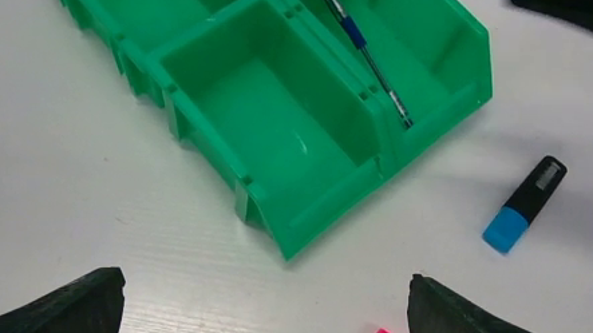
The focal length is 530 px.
Operator: How far should the jaws open to grab the blue-ended highlighter?
Robot: Best guess: 27 millimetres.
